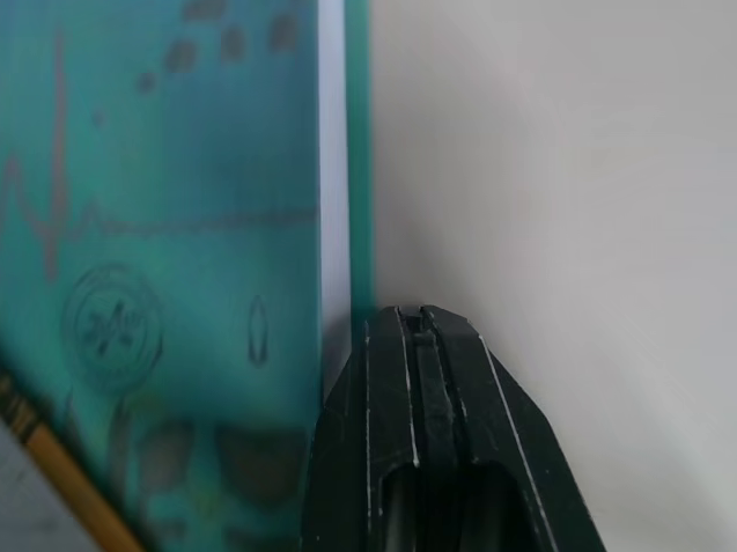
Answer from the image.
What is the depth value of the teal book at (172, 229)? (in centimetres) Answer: approx. 10.1 cm
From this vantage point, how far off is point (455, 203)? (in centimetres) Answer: approx. 9.4 cm
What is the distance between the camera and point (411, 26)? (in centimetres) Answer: approx. 9.7 cm
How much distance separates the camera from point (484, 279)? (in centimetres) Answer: approx. 9.3 cm
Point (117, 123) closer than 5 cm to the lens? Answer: no
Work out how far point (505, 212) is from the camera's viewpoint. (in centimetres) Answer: approx. 9.2 cm
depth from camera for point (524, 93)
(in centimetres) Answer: approx. 9.0 cm
